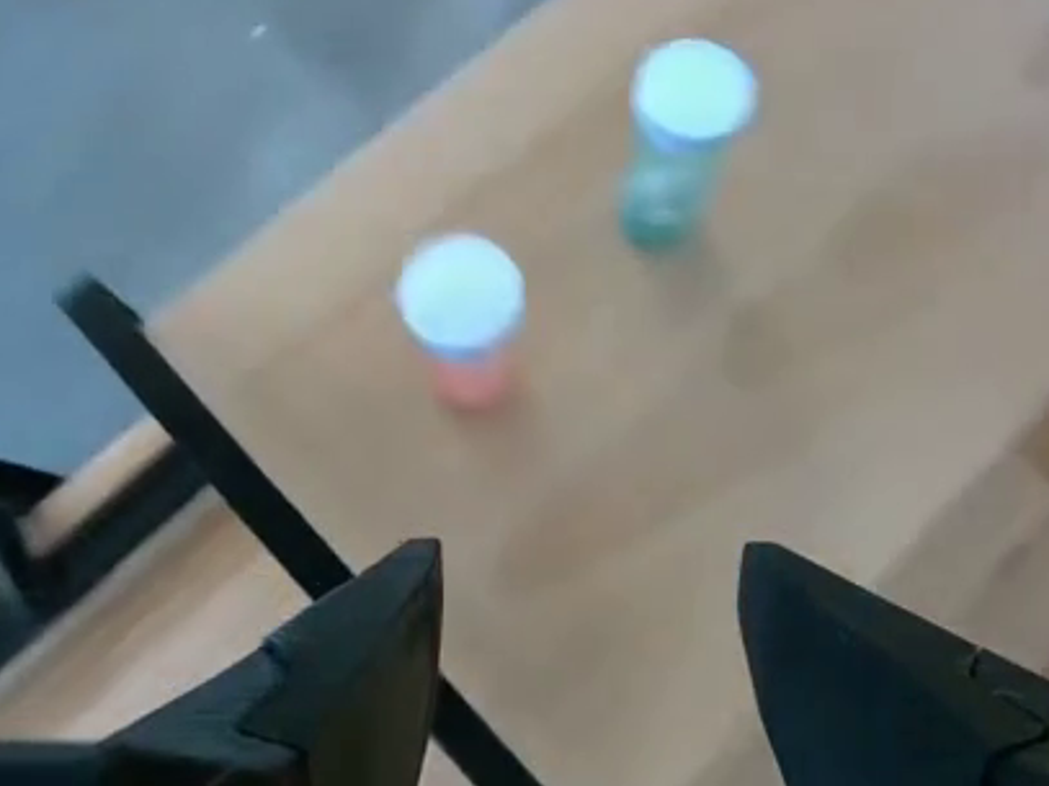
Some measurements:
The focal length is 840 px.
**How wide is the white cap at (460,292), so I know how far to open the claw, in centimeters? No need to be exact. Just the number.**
3

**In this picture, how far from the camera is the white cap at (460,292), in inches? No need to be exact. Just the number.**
7

